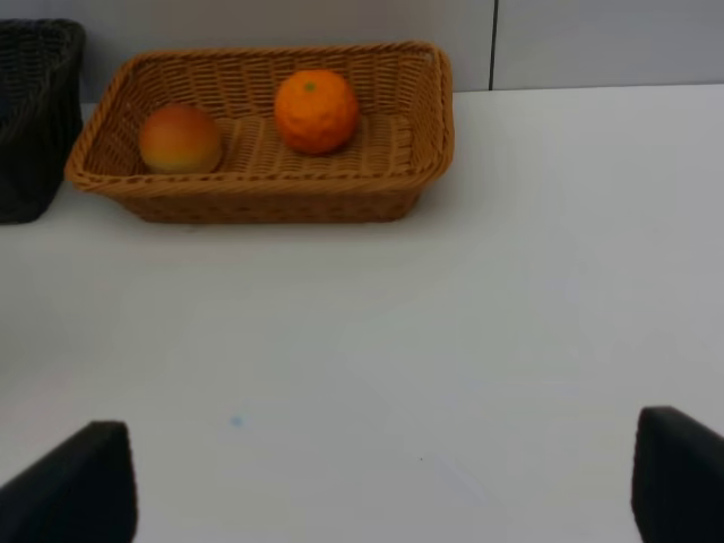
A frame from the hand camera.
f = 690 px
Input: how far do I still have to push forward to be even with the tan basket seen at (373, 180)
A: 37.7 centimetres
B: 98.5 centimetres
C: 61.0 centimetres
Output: A: 37.7 centimetres
